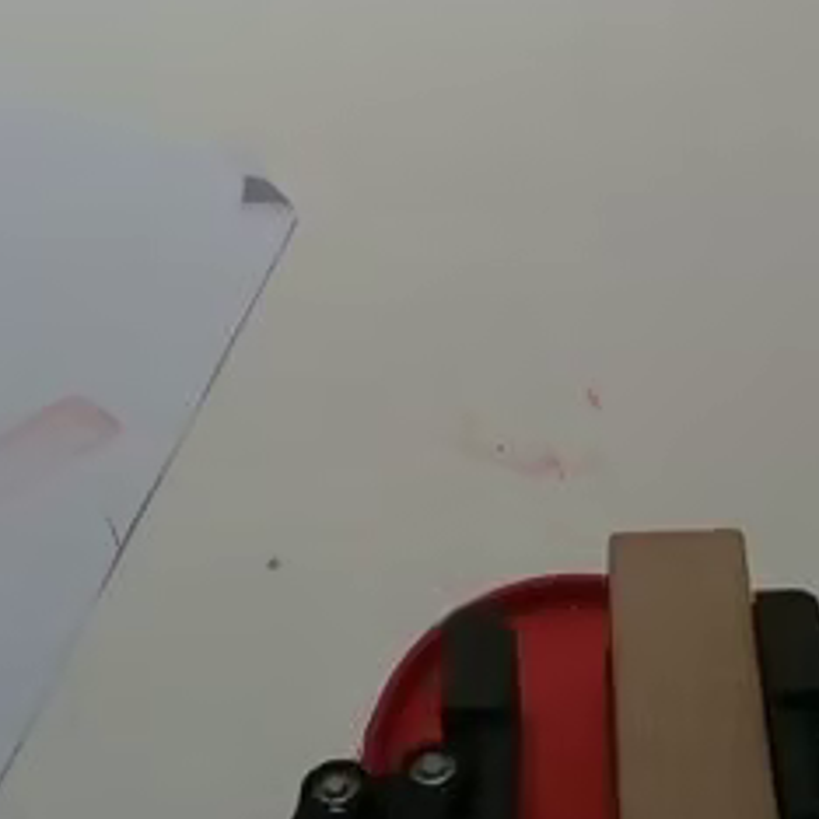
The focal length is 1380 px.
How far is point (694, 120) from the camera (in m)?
0.316
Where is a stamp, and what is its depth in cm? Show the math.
Position in the image: (684, 719)
Edge pixels: (613, 733), (764, 726)
Size in pixels = sqrt((764 - 613)**2 + (733 - 726)**2) = 151 px
Actual size ~ 1.7 cm
Distance from the camera = focal length * actual size / size in pixels = 1380 * 1.7 / 151 = 15.5 cm
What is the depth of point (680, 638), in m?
0.159
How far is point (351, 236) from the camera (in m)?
0.281
